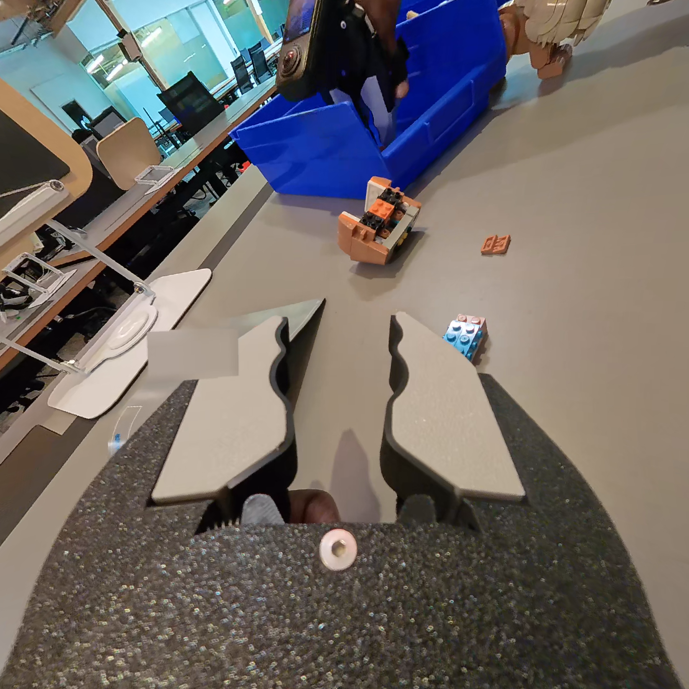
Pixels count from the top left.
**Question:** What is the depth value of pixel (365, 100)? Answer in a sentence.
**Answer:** It's roughly 35.6 centimetres from the lens.

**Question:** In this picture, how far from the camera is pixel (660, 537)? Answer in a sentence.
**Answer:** It's roughly 11.1 centimetres from the lens.

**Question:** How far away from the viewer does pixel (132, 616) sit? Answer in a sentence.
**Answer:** It's about 4.3 centimetres away.

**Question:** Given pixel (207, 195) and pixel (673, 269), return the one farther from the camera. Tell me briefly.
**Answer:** Probably pixel (207, 195).

